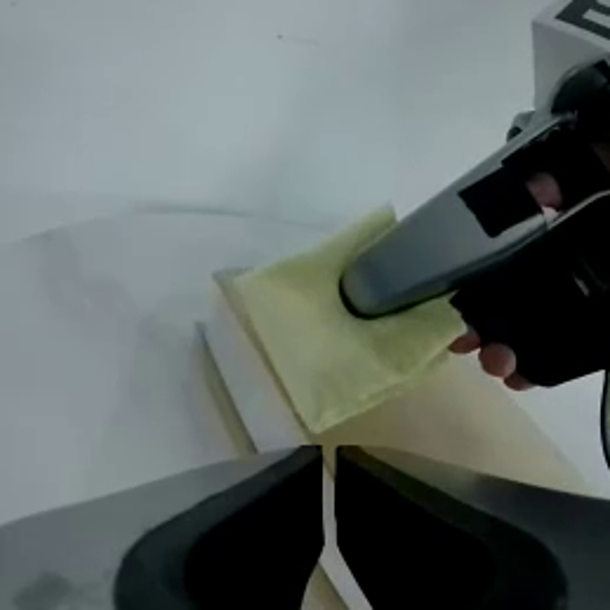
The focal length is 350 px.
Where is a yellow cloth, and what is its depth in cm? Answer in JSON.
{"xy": [337, 366], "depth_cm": 13.7}
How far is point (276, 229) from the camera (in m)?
0.37
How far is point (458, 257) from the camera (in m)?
0.12
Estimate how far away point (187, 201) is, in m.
0.41
